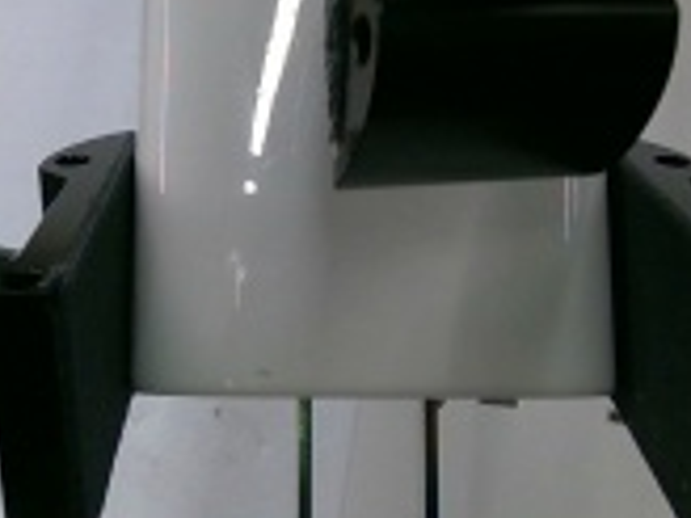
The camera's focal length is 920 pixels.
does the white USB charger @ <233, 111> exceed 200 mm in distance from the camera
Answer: nope
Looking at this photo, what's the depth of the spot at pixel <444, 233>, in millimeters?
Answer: 96 mm
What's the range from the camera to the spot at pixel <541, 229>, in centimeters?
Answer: 9.7 cm
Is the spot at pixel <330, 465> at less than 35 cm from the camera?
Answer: yep
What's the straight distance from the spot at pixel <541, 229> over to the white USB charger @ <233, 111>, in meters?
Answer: 0.034 m
